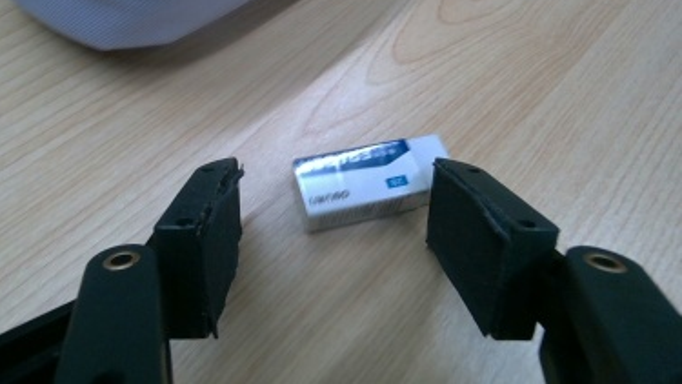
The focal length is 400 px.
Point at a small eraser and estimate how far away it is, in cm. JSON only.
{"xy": [370, 182], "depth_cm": 10.7}
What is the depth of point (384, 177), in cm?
10.8
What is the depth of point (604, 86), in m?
0.139
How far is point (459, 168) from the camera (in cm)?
8.6
